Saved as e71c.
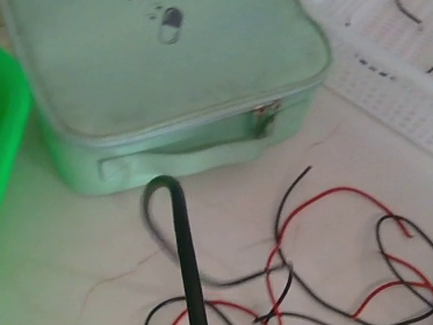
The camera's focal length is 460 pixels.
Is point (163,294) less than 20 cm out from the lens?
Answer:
no
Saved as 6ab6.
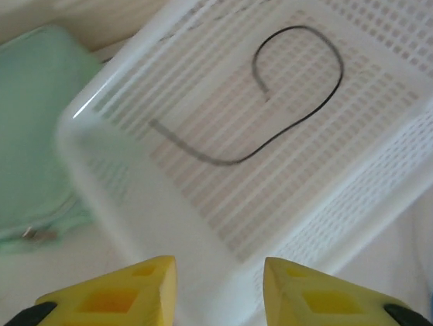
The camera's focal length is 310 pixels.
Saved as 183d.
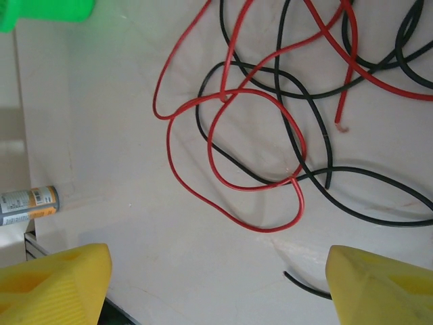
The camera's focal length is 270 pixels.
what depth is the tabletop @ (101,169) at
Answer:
approx. 37.2 cm
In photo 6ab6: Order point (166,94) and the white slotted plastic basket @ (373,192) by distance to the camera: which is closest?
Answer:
the white slotted plastic basket @ (373,192)
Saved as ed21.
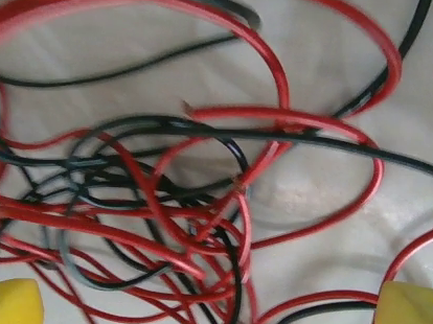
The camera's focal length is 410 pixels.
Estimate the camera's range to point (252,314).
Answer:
approx. 18.9 cm
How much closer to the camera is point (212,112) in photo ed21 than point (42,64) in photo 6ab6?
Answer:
18.4 cm
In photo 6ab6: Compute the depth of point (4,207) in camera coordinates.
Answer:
approx. 31.4 cm
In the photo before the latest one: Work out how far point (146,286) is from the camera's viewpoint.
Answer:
approx. 33.8 cm
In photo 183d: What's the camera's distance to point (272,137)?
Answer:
approx. 20.7 cm
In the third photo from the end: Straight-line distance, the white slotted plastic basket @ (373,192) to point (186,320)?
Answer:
approx. 17.4 cm
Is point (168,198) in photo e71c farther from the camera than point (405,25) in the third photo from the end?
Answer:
yes
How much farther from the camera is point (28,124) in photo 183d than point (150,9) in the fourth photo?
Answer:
37.9 cm
